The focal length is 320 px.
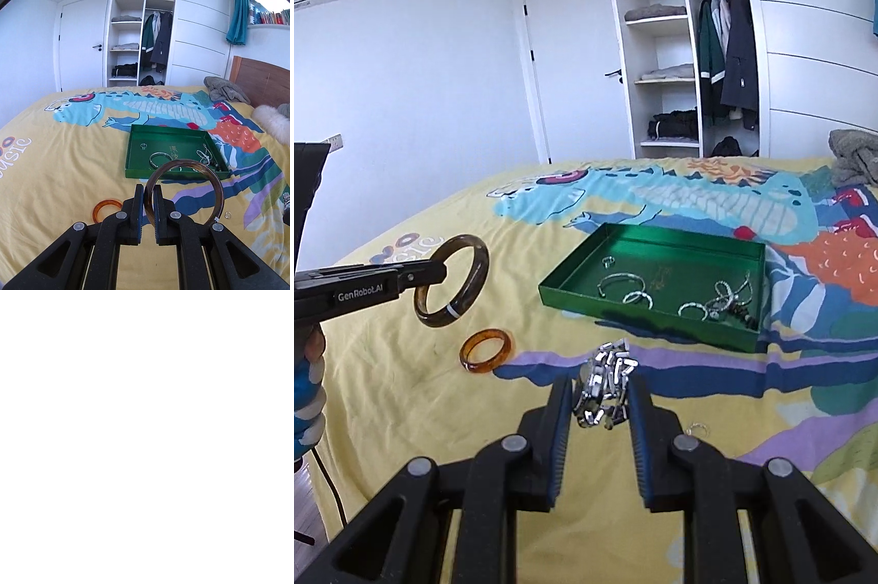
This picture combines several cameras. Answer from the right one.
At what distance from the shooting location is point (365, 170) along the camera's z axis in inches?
55.14

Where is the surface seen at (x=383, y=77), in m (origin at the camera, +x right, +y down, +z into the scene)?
(-1.242, -1.298, 1.277)

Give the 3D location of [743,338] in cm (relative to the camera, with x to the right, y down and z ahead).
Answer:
(17.9, 5.2, 32.3)

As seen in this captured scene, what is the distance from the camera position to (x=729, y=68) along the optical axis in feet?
3.740

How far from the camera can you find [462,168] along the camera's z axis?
6.638 ft

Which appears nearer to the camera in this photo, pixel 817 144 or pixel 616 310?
pixel 616 310

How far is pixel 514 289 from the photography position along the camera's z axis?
1.664 feet

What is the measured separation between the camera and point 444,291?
0.549m

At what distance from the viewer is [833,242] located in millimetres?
449

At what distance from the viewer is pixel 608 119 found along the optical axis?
2.155 m

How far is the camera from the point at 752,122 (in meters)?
1.392

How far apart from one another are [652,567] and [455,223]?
92.2 centimetres

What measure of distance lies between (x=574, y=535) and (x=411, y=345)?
0.367 metres

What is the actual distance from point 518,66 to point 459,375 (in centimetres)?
273.4

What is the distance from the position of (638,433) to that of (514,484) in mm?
39

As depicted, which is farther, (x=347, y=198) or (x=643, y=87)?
(x=643, y=87)

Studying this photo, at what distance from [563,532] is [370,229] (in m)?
1.922

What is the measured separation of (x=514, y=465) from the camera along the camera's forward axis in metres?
0.070

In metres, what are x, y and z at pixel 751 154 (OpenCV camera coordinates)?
(0.972, -0.832, 1.560)

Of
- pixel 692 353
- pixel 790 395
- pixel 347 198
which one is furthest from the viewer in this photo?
pixel 347 198

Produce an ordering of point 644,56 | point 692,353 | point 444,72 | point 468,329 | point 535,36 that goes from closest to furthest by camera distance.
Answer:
1. point 692,353
2. point 468,329
3. point 644,56
4. point 444,72
5. point 535,36

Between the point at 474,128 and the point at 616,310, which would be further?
the point at 474,128

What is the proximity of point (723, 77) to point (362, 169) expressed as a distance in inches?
80.19
